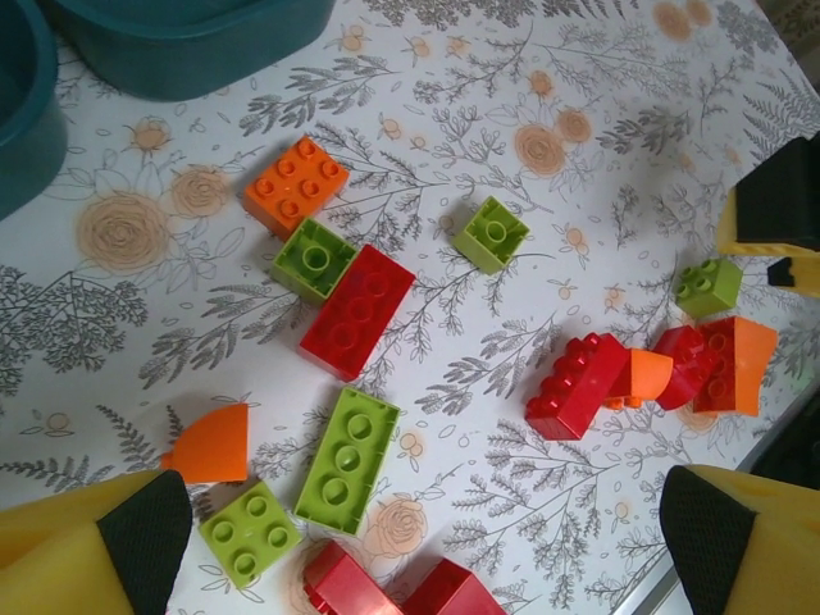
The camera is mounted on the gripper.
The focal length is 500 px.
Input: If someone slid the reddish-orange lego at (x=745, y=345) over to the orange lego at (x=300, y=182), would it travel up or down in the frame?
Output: Up.
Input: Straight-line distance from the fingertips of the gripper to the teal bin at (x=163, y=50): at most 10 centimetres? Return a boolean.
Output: False
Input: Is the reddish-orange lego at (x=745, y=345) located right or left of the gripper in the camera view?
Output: Right.
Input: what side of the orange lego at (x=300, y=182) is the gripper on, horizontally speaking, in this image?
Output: Right.
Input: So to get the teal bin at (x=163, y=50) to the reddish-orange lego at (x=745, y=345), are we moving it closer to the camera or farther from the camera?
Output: Farther.
